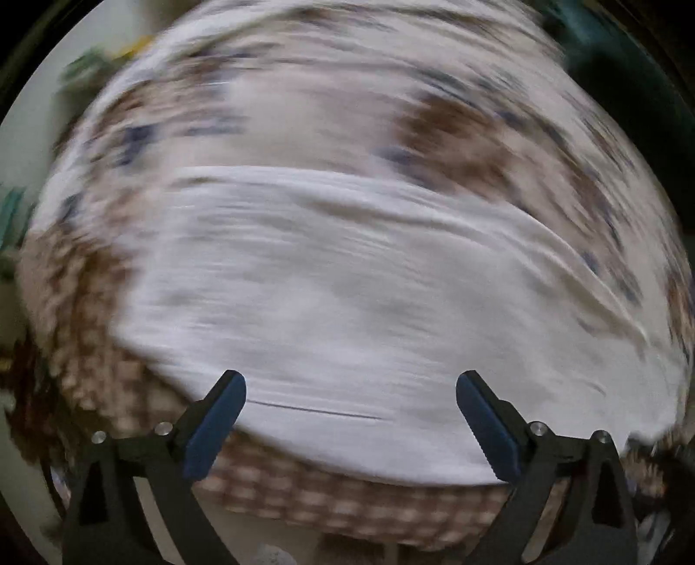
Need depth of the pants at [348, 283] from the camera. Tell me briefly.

208mm from the camera.

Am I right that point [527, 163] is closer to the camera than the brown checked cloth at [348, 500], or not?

no

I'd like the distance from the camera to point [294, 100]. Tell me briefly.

235mm or so.

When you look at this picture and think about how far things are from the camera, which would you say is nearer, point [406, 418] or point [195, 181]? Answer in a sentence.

Pretty sure it's point [406, 418].

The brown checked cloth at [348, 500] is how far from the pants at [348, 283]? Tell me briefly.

Around 194mm, point to point.

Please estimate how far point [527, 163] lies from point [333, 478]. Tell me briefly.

About 391mm apart.

